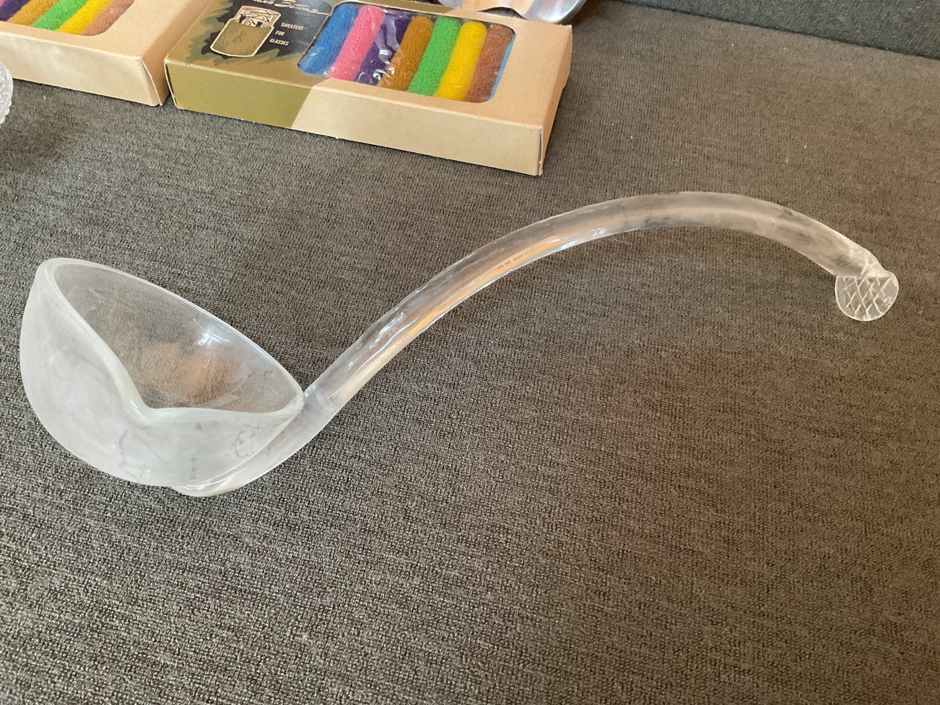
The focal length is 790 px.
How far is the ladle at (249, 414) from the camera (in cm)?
31.5
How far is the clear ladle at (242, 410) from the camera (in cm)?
31.5
